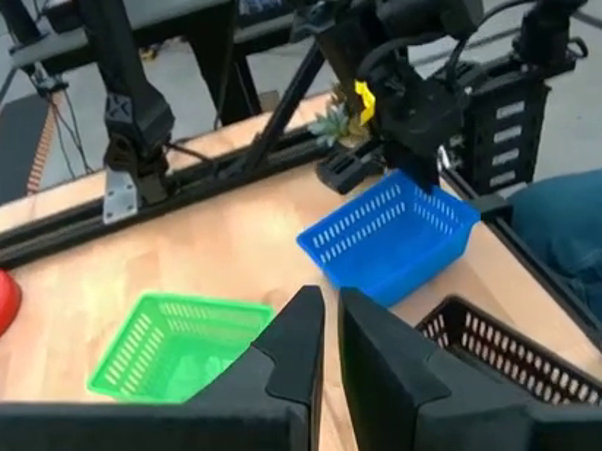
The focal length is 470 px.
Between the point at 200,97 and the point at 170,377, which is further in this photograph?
the point at 200,97

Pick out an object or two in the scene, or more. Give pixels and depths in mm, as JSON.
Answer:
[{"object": "black frame rail", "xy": [235, 172], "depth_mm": 674}]

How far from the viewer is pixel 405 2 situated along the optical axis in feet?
1.13

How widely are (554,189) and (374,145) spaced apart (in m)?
0.35

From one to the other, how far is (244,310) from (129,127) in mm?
294

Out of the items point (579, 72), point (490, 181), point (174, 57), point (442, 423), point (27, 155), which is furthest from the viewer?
point (174, 57)

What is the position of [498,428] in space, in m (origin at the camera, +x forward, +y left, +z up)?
(0.039, -0.016, -0.017)

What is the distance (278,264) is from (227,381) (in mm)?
488

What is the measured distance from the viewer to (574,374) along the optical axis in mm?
339

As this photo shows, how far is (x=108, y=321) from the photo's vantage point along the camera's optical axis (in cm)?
54.2

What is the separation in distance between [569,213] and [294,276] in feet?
1.23

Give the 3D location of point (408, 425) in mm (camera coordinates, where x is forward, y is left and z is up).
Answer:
(61, -14, -26)

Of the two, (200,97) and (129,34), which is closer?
(129,34)

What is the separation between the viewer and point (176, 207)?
0.67m

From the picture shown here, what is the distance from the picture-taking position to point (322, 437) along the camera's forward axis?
39.6cm

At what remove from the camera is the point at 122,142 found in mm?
602

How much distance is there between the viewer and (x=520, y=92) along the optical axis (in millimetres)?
712

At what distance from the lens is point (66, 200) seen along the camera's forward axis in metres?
0.74
